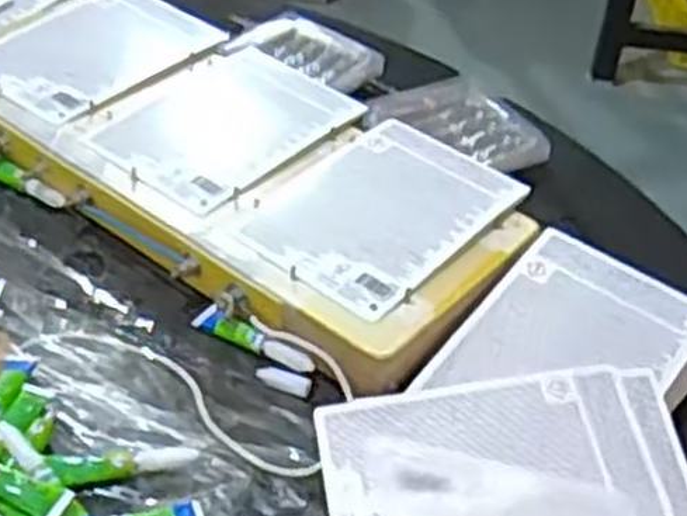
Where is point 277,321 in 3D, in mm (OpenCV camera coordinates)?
(-38, 36, 616)

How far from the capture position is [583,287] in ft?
2.118

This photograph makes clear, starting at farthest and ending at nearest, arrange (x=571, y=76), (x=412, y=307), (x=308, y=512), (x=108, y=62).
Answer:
(x=571, y=76) > (x=108, y=62) > (x=412, y=307) > (x=308, y=512)

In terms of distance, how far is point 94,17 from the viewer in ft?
2.712

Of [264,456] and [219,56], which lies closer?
[264,456]

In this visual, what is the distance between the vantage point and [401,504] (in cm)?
37.3

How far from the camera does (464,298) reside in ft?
2.079

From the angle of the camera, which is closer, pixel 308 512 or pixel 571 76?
pixel 308 512

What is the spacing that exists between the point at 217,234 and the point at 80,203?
0.103 m

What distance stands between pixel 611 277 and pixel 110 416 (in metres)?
0.305

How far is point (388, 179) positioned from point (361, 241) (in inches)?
2.49

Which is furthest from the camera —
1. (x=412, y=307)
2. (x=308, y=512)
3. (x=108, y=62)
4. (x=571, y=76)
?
(x=571, y=76)

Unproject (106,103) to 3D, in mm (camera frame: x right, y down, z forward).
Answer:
(-164, -107, 742)

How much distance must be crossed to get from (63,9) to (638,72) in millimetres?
2014

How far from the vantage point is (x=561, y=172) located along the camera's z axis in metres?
0.780

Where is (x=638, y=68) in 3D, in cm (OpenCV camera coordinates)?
(70.0, -45.0, 258.8)

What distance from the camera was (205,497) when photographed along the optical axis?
54.9 cm

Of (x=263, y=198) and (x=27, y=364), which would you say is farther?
(x=263, y=198)

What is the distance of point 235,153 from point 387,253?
0.136 meters

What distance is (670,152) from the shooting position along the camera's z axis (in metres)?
2.164

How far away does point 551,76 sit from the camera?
2.348 meters

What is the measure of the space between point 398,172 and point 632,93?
1.828 meters

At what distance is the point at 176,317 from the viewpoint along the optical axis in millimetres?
648
